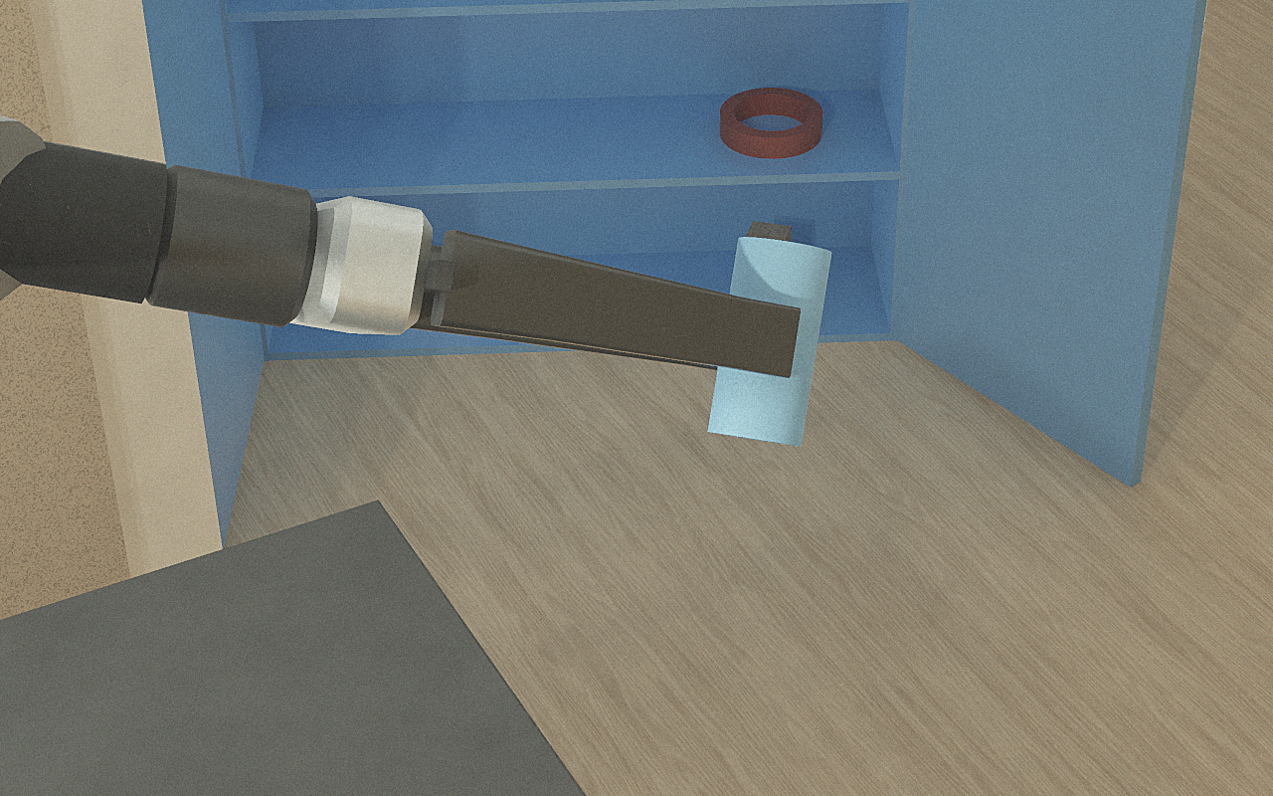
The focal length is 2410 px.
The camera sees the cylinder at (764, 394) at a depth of 2.5 ft.
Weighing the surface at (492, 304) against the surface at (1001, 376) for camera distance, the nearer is the surface at (492, 304).
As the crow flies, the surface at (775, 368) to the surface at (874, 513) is 5.0 ft.
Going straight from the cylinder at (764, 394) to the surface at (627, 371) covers 5.5 ft.
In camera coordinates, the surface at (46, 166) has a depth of 2.3 ft.
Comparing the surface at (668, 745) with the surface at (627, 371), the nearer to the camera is the surface at (668, 745).
